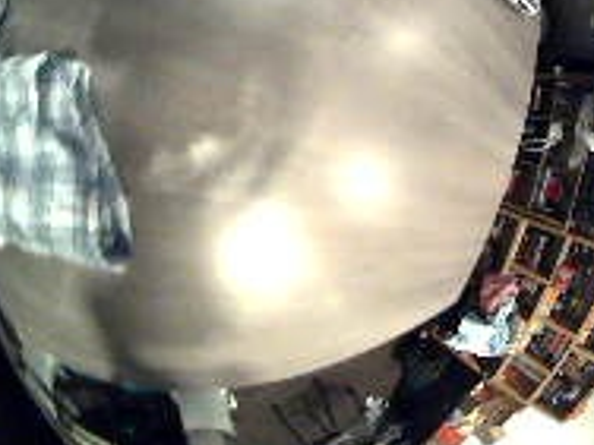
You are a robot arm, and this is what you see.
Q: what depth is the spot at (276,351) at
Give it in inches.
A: Approx. 13.9 in.
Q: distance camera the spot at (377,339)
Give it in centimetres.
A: Approx. 42.6 cm.
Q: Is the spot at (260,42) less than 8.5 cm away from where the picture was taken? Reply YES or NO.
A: NO.
